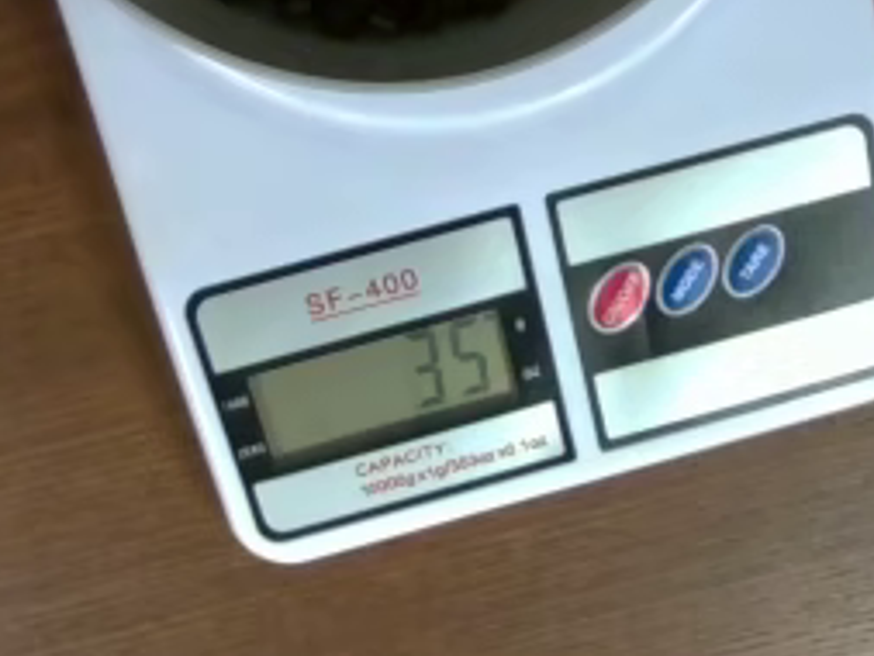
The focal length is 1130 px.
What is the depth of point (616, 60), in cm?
21.5
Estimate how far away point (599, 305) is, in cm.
23.0
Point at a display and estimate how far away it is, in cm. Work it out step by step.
Location: (433, 371)
Edge pixels: (262, 419), (505, 352)
Span in pixels = √((505 − 262)² + (419 − 352)²) = 252 px
Real span ≈ 5.1 cm
Distance = focal length × real span ÷ span in pixels = 1130 × 5.1 ÷ 252 = 22.9 cm
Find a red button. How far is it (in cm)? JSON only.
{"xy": [627, 284], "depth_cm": 22.9}
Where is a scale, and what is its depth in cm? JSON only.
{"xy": [526, 267], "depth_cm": 22.5}
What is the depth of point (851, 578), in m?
0.267
